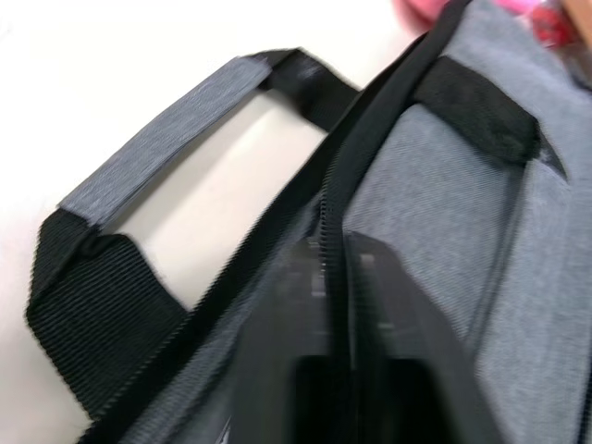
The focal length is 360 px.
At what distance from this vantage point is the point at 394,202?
0.357ft

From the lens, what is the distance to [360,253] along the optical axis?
0.270ft

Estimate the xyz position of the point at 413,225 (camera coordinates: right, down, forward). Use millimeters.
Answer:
(34, 2, 108)

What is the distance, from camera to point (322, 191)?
113 mm

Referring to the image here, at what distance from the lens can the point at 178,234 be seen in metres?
0.12

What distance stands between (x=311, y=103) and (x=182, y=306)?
10.6 cm

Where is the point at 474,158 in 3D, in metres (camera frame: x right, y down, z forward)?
(0.063, -0.022, 0.130)

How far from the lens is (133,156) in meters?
0.12

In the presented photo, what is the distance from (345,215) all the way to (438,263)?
0.03 meters

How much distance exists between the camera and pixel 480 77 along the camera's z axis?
149mm

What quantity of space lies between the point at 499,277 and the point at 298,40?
14.5cm

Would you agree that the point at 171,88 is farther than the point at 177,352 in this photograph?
Yes

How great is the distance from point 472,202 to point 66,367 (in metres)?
0.12

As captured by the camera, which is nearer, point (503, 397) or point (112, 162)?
point (503, 397)

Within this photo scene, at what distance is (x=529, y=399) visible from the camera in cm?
9.2

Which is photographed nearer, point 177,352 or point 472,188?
point 177,352

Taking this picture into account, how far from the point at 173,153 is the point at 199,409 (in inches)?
3.10

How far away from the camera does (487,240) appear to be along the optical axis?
0.380 ft

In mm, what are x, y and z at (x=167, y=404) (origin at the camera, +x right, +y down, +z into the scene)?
(-30, 43, 84)

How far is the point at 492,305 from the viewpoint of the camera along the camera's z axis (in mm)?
101
